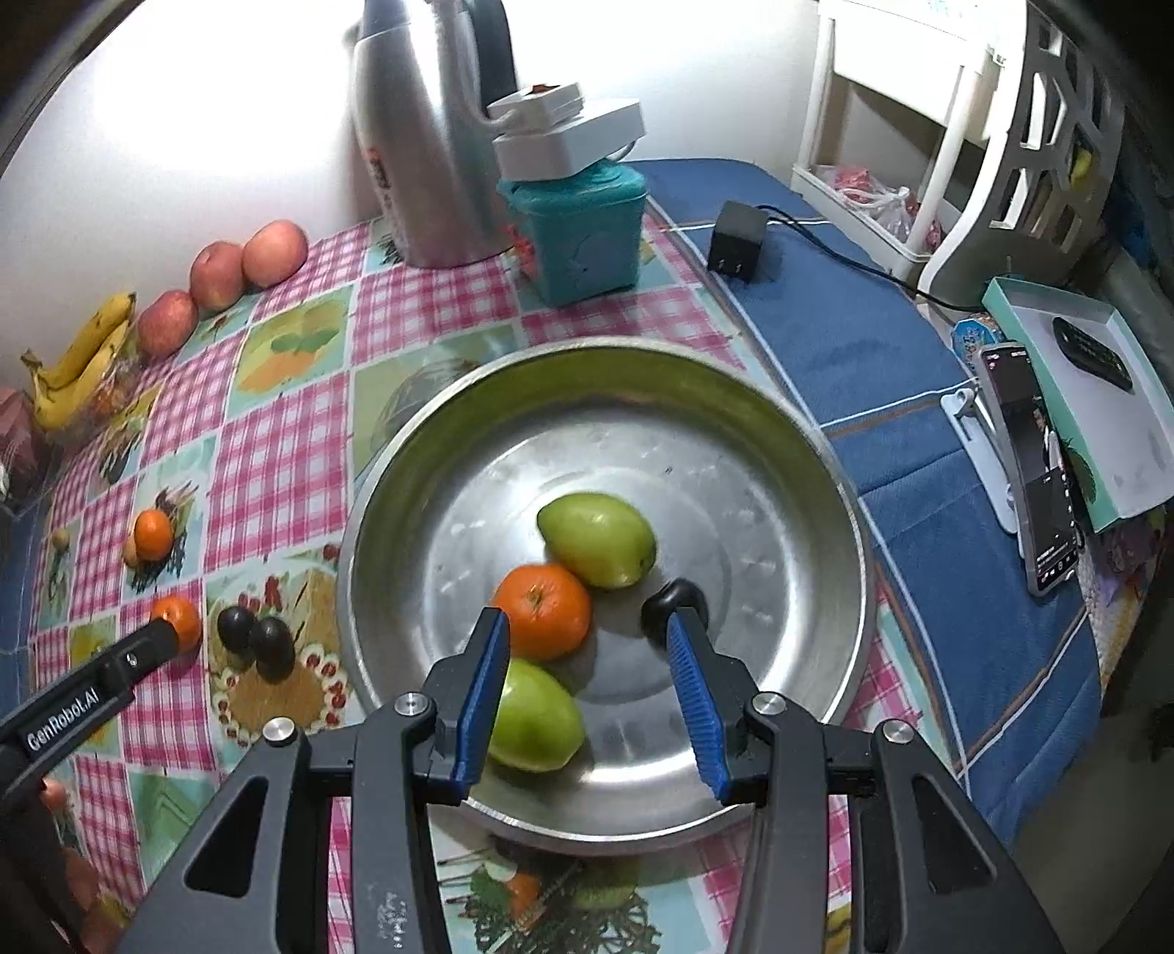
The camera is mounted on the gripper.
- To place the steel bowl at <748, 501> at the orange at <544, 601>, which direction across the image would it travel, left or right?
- Left.
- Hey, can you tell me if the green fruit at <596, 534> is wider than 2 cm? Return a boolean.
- True
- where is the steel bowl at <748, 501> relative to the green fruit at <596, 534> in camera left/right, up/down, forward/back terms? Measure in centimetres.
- Right by 7.7 cm / up by 1.3 cm / forward by 4.0 cm.
